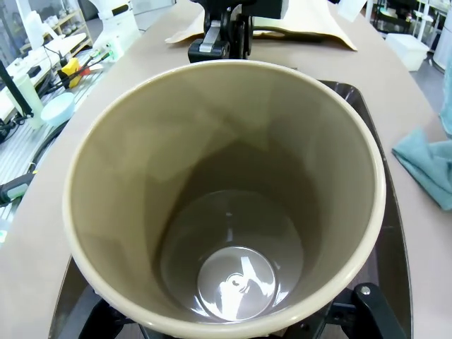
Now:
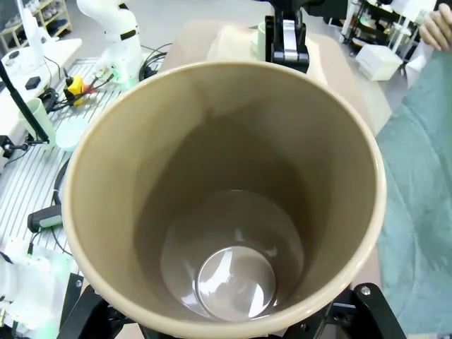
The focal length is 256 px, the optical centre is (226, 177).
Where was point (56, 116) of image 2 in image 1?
[48, 97]
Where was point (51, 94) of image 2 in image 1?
[46, 79]
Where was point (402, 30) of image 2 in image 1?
[424, 16]
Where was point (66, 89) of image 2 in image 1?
[59, 70]
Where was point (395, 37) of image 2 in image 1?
[418, 26]
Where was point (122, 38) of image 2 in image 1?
[114, 13]
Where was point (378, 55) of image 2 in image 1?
[403, 43]
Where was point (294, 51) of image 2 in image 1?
out of view
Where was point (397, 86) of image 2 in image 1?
[428, 76]
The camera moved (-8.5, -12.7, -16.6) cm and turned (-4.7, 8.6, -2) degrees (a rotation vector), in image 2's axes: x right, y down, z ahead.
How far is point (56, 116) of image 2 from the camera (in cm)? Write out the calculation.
Match in image 1: (48, 97)
Lens distortion: too large to triangulate
Estimated depth ≈ 75.2 cm
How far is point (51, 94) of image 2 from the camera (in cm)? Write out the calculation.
Match in image 1: (46, 79)
Lens distortion: too large to triangulate
Estimated depth ≈ 72.2 cm
